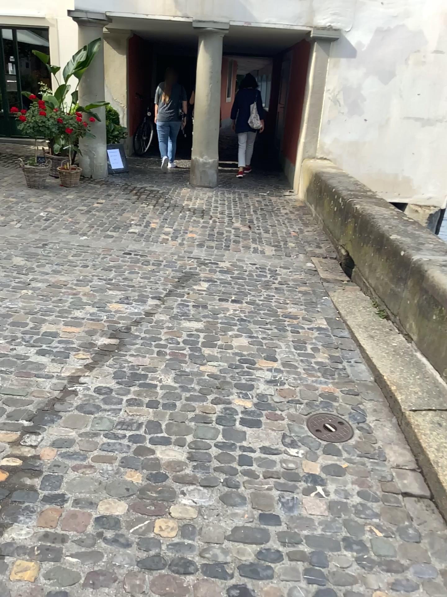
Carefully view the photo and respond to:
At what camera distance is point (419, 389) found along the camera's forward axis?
2688mm

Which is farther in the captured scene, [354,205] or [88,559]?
[354,205]

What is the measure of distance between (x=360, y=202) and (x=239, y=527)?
376 cm

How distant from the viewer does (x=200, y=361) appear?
290 cm

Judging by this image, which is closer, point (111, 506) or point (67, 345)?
point (111, 506)

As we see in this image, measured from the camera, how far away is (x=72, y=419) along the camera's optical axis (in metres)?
2.28

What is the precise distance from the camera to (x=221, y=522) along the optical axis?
1.84m

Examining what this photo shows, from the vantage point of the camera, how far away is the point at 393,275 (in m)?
3.69

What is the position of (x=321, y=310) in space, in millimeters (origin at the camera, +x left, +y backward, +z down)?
(-759, -3797, 140)

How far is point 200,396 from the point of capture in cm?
256

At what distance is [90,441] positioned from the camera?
2.16 meters

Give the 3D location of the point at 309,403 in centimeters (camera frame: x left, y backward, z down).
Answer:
(-46, -262, 59)

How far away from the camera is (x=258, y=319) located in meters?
3.52

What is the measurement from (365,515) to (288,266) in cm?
298

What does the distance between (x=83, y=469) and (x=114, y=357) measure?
90cm

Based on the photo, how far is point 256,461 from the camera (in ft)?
7.07

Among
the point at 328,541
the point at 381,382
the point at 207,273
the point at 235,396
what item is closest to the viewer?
the point at 328,541

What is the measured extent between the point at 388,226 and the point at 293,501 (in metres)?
2.73

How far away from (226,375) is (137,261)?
6.31ft

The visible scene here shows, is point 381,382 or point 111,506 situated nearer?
point 111,506

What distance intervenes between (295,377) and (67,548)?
1561 millimetres

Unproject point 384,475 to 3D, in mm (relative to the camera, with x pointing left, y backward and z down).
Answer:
(-704, -2150, 799)

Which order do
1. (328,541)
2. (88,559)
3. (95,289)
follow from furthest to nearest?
1. (95,289)
2. (328,541)
3. (88,559)
